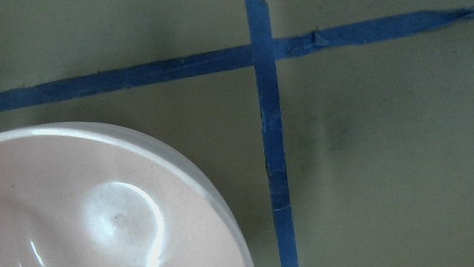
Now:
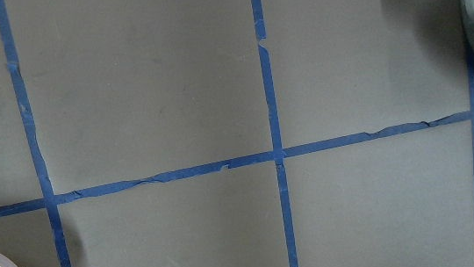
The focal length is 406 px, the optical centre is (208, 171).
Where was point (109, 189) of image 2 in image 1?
[393, 28]
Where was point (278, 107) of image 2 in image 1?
out of view
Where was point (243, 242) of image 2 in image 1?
out of view
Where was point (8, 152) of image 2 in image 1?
out of view
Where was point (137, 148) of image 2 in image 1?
out of view
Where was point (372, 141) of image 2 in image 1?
out of view
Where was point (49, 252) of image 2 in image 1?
[253, 155]
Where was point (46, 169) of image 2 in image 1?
out of view
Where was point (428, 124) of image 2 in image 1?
out of view
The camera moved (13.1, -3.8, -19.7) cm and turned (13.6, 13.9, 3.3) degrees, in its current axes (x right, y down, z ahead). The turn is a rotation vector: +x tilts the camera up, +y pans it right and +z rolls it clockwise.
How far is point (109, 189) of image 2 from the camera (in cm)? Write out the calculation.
Match in image 1: (393, 28)
Lens distortion: small
Corrected for the turn = (393, 28) rotated by (-13.6, -13.9, -3.3) degrees = (273, 130)
Shift in x = 273 − 109 = 164 px
Pixels from centre = 273 − 208 = 65 px
Depth = (focal length × move right − pixels from centre × move ahead) ÷ shift = (406 × 13.1 − 65 × (-19.7)) ÷ 164 = (5318.6 − (-1280.5)) ÷ 164 = 6599.1 ÷ 164 = 40.2 cm
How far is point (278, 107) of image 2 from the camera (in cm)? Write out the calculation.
Match in image 1: out of view, so can't triangulate
Estimated depth ≈ 41.8 cm
